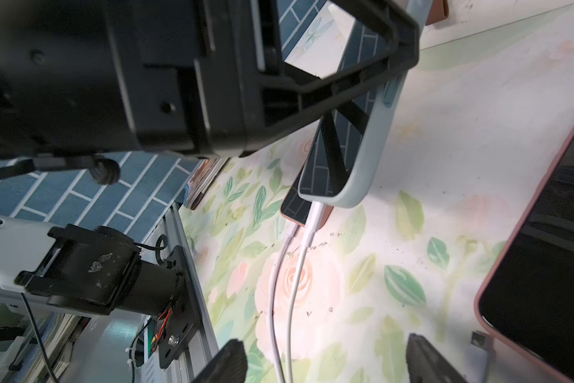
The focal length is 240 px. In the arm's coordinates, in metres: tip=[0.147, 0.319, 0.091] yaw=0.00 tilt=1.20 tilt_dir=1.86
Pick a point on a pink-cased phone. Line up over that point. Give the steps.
Pink-cased phone: at (490, 330)
Going straight down, the gripper lands at: (400, 368)
Gap right in the image ~ 0.055 m
Gap up in the image ~ 0.012 m
Image right, in the arm's axes = (cos(yaw), sin(yaw)) = (cos(0.00), sin(0.00)) = (1.000, 0.000)
Image up, in the arm's axes = (-sin(yaw), cos(yaw)) = (0.000, 1.000)
Move = gap right * image right + gap up * image up = 0.055 * (1.000, 0.000) + 0.012 * (0.000, 1.000) = (0.055, 0.012) m
Target = tip + move = (0.147, 0.319) + (0.055, 0.012) = (0.202, 0.331) m
Length of the move = sqrt(0.055**2 + 0.012**2) = 0.056 m
Lined up before the move (within 0.02 m)? 0.056 >= 0.02, so no
